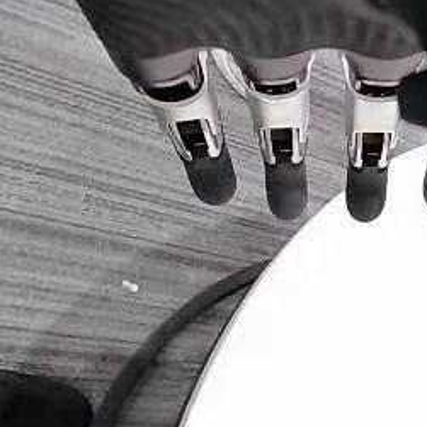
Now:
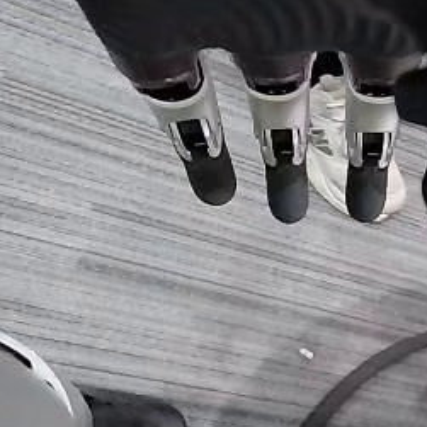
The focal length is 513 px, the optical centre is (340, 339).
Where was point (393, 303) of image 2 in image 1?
[230, 233]
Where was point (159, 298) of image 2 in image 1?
out of view
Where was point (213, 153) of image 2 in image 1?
on the gripper
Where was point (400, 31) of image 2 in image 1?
on the gripper
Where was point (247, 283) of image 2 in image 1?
[53, 211]
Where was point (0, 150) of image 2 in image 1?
out of view
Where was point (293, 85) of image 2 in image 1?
on the gripper
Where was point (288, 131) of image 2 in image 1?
on the gripper
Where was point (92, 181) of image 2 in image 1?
out of view
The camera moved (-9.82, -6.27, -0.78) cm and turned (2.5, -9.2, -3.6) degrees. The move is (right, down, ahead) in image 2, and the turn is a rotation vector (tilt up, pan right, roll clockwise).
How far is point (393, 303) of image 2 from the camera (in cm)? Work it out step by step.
In image 1: (230, 233)
Lens distortion: small
With the camera's turn undone = (230, 233) rotated by (-2.5, 9.2, 3.6) degrees = (320, 254)
Parallax in x = 320 − 393 = -73 px
Pixels from centre = 320 − 340 = -20 px
Depth = (focal length × move right − pixels from centre × move ahead) ÷ parallax = (513 × (-9.82) − (-20) × (-0.78)) ÷ (-73) = (-5037.66 − 15.6) ÷ (-73) = -5053.26 ÷ (-73) = 69.2 cm
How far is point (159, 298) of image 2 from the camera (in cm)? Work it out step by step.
In image 1: out of view, so can't triangulate
Estimated depth ≈ 58.0 cm
